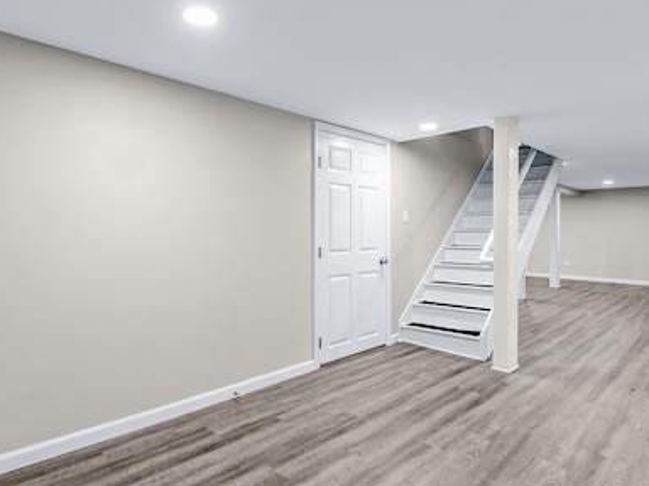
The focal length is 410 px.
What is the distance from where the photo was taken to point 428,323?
4.69 meters

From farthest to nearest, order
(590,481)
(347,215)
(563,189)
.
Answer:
1. (563,189)
2. (347,215)
3. (590,481)

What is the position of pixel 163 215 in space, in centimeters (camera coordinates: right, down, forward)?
(-109, -19, 274)

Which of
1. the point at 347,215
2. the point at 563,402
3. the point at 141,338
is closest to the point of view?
the point at 141,338

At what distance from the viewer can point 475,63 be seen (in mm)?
2495

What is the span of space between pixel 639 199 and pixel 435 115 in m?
8.64

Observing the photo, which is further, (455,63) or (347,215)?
(347,215)

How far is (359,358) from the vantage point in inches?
163

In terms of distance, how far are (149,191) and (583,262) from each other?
10.8 m

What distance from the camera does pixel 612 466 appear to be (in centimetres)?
232

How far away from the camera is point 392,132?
4.20 m

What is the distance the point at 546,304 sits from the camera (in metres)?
7.14

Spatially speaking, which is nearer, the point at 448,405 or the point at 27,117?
the point at 27,117

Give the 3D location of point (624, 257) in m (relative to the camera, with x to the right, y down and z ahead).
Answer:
(7.05, 0.32, 9.75)

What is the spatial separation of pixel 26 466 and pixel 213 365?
119 centimetres

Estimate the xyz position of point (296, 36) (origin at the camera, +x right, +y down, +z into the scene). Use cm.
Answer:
(-15, -110, 214)

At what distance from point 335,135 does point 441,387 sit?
244 centimetres

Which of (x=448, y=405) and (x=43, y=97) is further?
(x=448, y=405)

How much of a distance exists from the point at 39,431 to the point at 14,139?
5.29 feet

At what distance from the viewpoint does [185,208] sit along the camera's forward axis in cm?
285

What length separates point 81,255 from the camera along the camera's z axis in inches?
94.5

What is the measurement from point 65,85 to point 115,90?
0.91 ft

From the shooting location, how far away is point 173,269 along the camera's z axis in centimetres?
280
